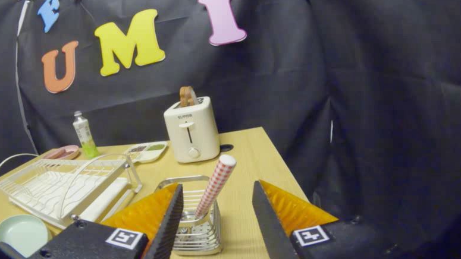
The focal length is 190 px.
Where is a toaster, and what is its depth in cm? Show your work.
Position in the image: (192, 130)
Endpoints: (168, 135), (216, 124)
Apparent span = √((216 - 168)² + (135 - 124)²) = 49 px
Actual span ≈ 13.0 cm
Depth = focal length × actual span / apparent span = 190 × 13.0 / 49 = 50.4 cm
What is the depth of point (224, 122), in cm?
78.9
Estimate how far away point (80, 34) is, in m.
0.731
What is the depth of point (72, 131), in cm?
77.6
